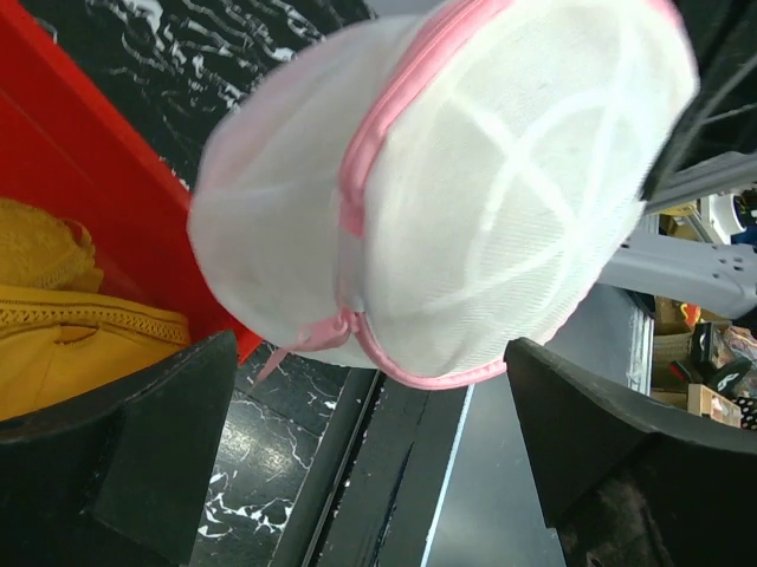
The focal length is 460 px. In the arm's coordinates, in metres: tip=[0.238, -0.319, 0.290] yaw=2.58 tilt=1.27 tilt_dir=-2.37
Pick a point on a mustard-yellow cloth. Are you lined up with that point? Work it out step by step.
Mustard-yellow cloth: pixel (69, 343)
Going straight down, the gripper lands at: (358, 351)
Gap right in the image ≈ -0.071 m
Gap up in the image ≈ 0.028 m
Image right, in the arm's axes = (cos(yaw), sin(yaw)) = (cos(2.58), sin(2.58)) = (-0.846, 0.533)
Image up, in the arm's axes = (-sin(yaw), cos(yaw)) = (-0.533, -0.846)
Move = gap right * image right + gap up * image up = -0.071 * (-0.846, 0.533) + 0.028 * (-0.533, -0.846) = (0.045, -0.062) m
Target = tip + move = (0.238, -0.319) + (0.045, -0.062) = (0.283, -0.381) m
Distance to move = sqrt(0.045^2 + (-0.062)^2) = 0.077 m
Lined up (within 0.02 m)? 0.077 >= 0.02, so no
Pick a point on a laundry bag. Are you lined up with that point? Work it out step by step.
Laundry bag: pixel (416, 197)
Going straight down, the gripper lands at: (358, 351)
Gap right in the image ≈ -0.009 m, ignoring height (the point only appears right of the landing spot because of the viewpoint)
Gap up in the image ≈ 0.037 m
Image right, in the arm's axes = (cos(yaw), sin(yaw)) = (cos(2.58), sin(2.58)) = (-0.846, 0.533)
Image up, in the arm's axes = (-sin(yaw), cos(yaw)) = (-0.533, -0.846)
Move = gap right * image right + gap up * image up = -0.009 * (-0.846, 0.533) + 0.037 * (-0.533, -0.846) = (-0.012, -0.036) m
Target = tip + move = (0.238, -0.319) + (-0.012, -0.036) = (0.226, -0.355) m
Distance to move = sqrt((-0.012)^2 + (-0.036)^2) = 0.038 m
Lined up (within 0.02 m)? 0.038 >= 0.02, so no
